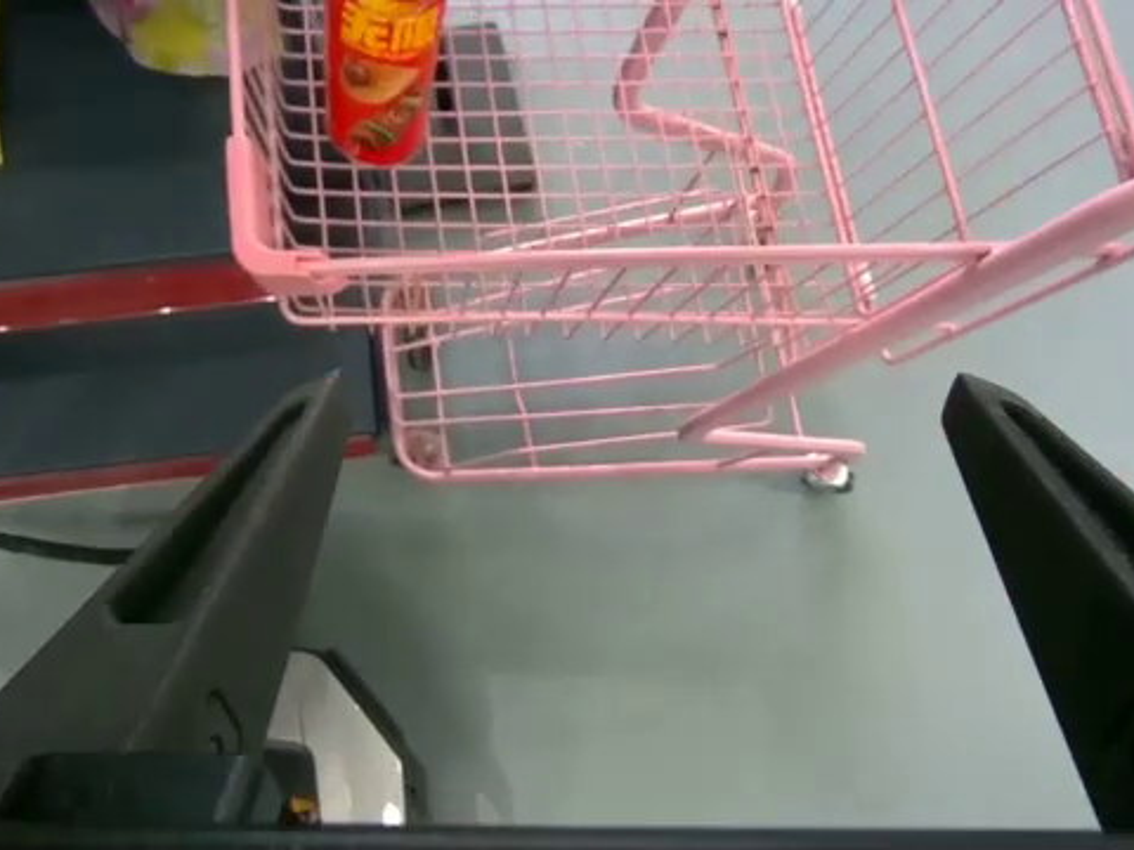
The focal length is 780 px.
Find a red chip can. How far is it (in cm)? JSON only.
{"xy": [360, 57], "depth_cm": 42.7}
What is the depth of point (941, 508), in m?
1.132
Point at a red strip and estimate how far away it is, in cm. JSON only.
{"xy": [150, 291], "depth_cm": 62.5}
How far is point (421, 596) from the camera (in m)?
1.058
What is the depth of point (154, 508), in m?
1.051
